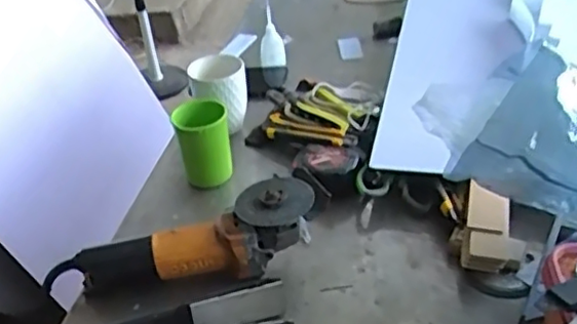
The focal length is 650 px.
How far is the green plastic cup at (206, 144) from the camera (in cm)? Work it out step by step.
Endpoints: (193, 99), (215, 188)
Actual size ≈ 12.9 cm
Size in the image = √((215 − 193)² + (188 − 99)²) = 92 px
Distance from the camera = focal length × actual size ÷ size in the image = 650 × 12.9 ÷ 92 = 91.1 cm
